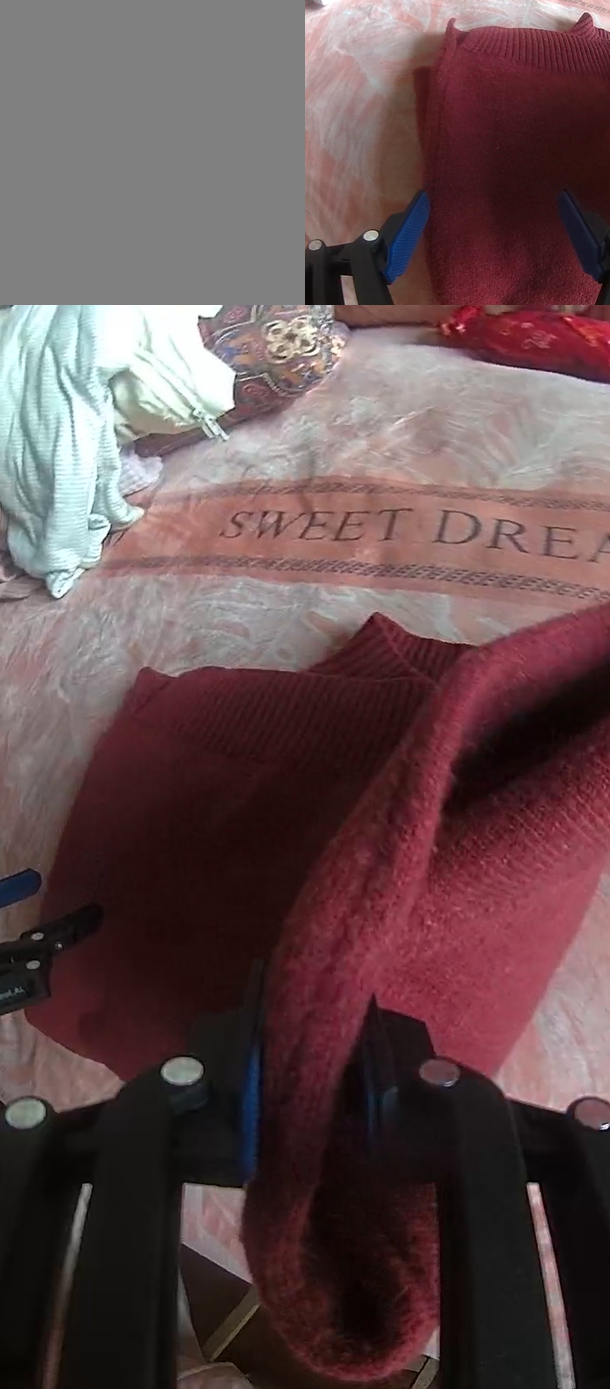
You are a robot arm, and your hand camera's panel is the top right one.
estimated depth of the point at (x=578, y=139): 15.0 centimeters.
estimated depth of the pink blanket at (x=320, y=107): 19.9 centimeters.
estimated depth of the dark red knitted sweater at (x=528, y=114): 15.6 centimeters.
estimated depth of the point at (x=599, y=134): 14.9 centimeters.
estimated depth of the point at (x=428, y=94): 17.6 centimeters.
estimated depth of the point at (x=403, y=200): 17.2 centimeters.
the point at (x=517, y=231) z distance from camera: 14.0 centimeters.
point-to-point distance the pink blanket at (x=320, y=107)–the point at (x=428, y=94): 13.2 centimeters.
